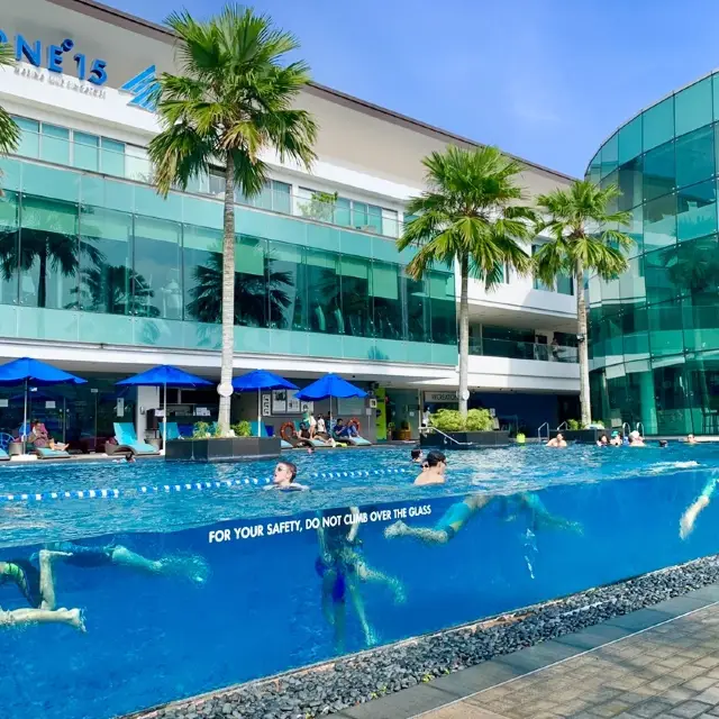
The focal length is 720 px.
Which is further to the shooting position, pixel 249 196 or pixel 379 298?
pixel 379 298

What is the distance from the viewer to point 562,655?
16.0 feet

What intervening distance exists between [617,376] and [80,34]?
2518 cm

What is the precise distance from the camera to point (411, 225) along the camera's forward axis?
24703 mm

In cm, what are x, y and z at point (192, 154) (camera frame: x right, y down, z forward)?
(-428, -526, 1859)

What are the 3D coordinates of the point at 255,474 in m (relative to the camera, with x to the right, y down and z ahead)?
(-2.09, 2.32, 14.60)

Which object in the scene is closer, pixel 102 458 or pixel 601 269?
pixel 102 458

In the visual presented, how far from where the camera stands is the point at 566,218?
28.8 m

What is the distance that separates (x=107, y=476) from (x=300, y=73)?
11.4 metres

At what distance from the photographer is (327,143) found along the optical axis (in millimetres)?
31125

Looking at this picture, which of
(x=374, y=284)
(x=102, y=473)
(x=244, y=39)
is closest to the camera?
(x=102, y=473)

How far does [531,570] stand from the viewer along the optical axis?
21.3 ft

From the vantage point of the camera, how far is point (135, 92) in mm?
24875

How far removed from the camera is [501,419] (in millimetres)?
40812

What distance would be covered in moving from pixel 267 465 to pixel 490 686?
12.9 m

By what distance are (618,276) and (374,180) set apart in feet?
37.8

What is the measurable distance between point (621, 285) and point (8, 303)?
24689 mm

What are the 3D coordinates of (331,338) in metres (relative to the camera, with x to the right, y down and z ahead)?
(-1.00, -0.76, 26.44)

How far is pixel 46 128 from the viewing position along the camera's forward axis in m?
23.1

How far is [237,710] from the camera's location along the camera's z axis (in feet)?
13.5

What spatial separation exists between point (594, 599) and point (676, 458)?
12384mm

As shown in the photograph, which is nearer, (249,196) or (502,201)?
(249,196)

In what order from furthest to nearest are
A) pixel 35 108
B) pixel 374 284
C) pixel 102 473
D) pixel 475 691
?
pixel 374 284 → pixel 35 108 → pixel 102 473 → pixel 475 691
